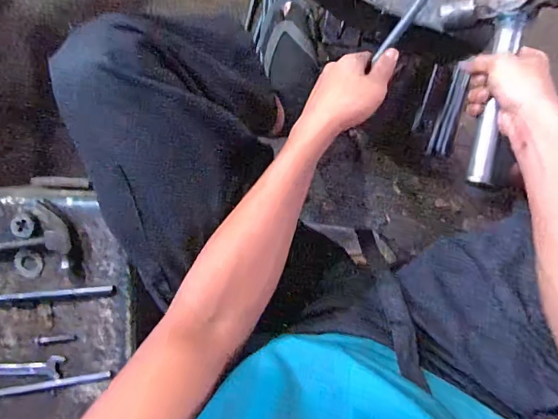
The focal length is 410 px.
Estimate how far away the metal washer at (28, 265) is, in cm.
62.0
